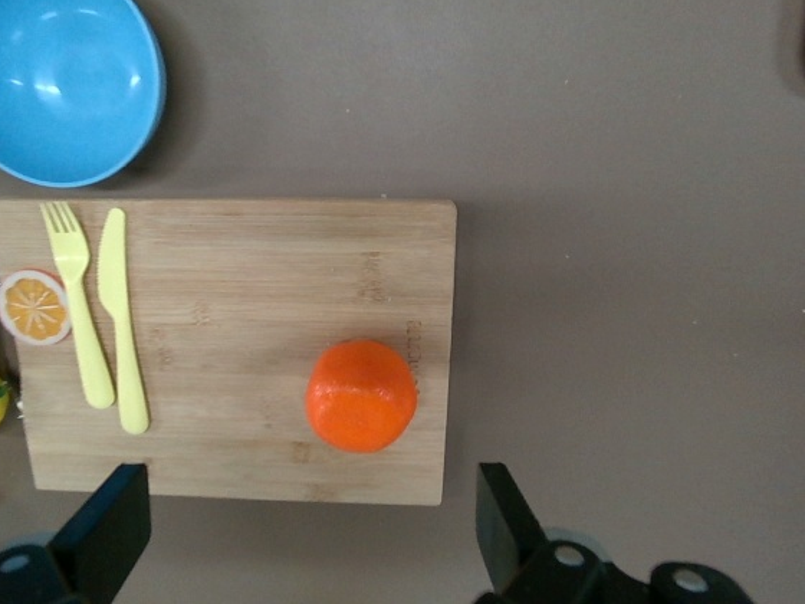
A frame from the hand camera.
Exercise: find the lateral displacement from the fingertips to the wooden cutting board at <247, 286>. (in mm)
Maybe 62 mm left.

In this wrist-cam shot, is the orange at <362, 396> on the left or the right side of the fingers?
For the orange at <362, 396>, it's right.

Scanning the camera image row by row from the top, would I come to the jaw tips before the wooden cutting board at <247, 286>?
No.

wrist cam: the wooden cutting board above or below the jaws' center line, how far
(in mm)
Move 26 mm up.

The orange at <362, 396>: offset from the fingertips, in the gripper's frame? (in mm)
Go 18 mm right, 35 mm down and 179 mm forward.

